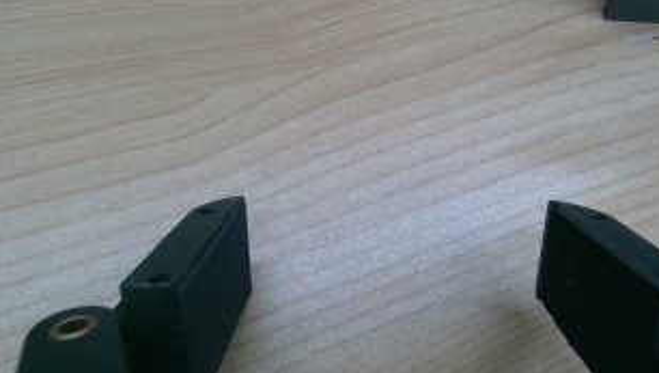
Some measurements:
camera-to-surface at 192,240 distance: 3.0 in
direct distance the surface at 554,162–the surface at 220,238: 4.0 in
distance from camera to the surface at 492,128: 5.5 in
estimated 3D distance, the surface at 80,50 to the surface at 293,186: 3.3 in
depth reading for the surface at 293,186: 5.0 in
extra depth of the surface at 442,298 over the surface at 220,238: 1.3 in
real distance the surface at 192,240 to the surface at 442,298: 2.5 in
